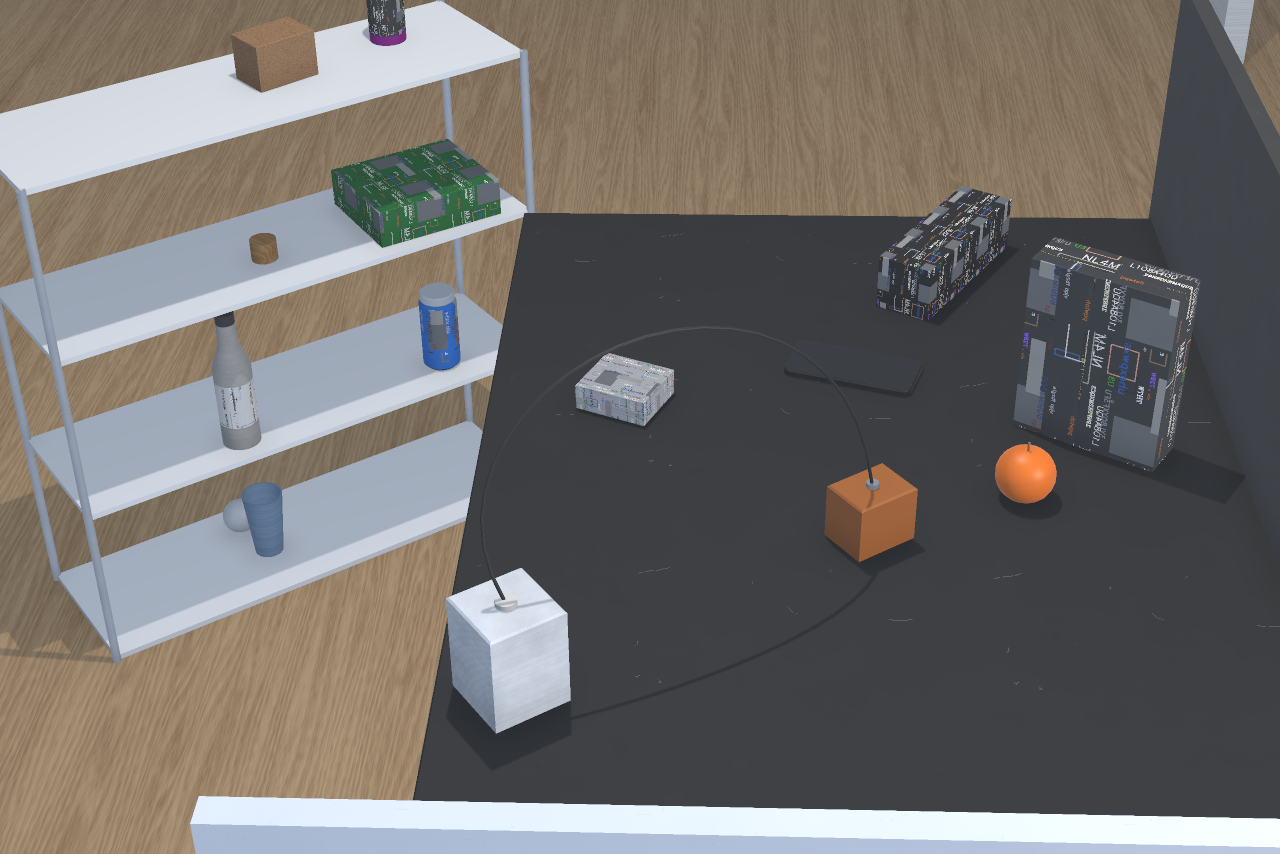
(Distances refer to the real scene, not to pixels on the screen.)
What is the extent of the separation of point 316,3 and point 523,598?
3906 millimetres

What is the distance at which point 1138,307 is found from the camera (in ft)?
6.579

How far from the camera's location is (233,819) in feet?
3.351

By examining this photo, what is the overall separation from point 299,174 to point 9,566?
1.468m

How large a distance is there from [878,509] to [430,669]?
1308mm

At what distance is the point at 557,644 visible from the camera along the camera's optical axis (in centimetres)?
175.7

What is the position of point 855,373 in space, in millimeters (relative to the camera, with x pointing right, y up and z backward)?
(243, 60, -2243)

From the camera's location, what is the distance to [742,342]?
231.7 cm

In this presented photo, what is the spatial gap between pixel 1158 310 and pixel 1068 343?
0.371 ft

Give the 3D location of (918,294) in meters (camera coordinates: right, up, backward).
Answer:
(0.327, 0.156, -2.339)

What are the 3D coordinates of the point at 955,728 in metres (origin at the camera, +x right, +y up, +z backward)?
(0.280, -0.268, -1.768)

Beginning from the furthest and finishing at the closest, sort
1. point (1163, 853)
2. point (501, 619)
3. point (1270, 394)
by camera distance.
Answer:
point (1270, 394) → point (501, 619) → point (1163, 853)

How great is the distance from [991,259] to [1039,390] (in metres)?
0.381

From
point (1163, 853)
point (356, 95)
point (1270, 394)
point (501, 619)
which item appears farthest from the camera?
point (356, 95)

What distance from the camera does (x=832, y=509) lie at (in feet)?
6.482

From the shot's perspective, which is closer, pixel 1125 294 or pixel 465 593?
pixel 465 593

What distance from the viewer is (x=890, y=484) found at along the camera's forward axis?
1969 mm

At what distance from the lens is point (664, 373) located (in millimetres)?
2205

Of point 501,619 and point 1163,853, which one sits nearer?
point 1163,853

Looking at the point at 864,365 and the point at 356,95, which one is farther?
the point at 356,95

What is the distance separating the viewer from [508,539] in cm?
200.6

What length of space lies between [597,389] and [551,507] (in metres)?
0.184

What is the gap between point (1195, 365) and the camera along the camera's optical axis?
7.430ft
